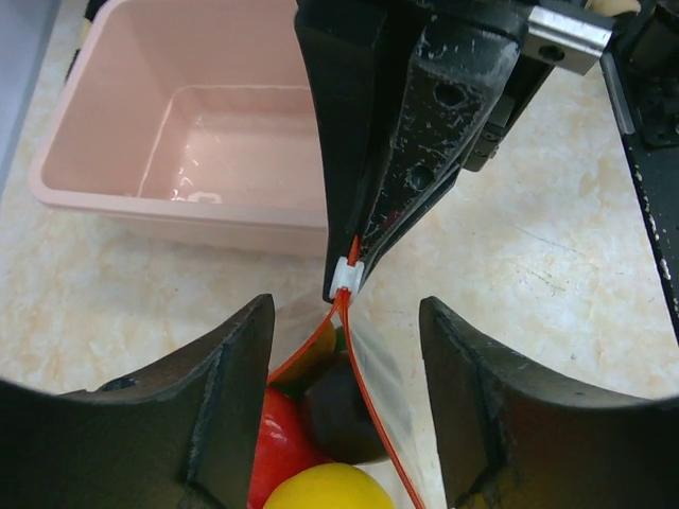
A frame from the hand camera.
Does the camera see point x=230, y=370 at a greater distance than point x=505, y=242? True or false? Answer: False
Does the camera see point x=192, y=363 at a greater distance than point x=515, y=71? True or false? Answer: False
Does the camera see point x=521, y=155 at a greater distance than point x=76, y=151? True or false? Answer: True
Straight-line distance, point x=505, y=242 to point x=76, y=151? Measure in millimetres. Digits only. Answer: 387
